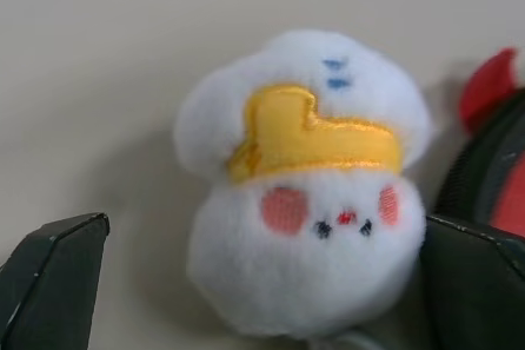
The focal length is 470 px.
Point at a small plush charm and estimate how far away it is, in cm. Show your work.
Pixel: (303, 133)
Opposite edges: (292, 32), (323, 334)
Span in the image = √((323 - 292)² + (334 - 32)²) = 304 px
True span ≈ 6.2 cm
Depth = focal length · true span / span in the image = 470 · 6.2 / 304 = 9.6 cm
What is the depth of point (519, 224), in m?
0.109
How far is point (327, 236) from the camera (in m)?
0.086
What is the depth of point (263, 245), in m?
0.086
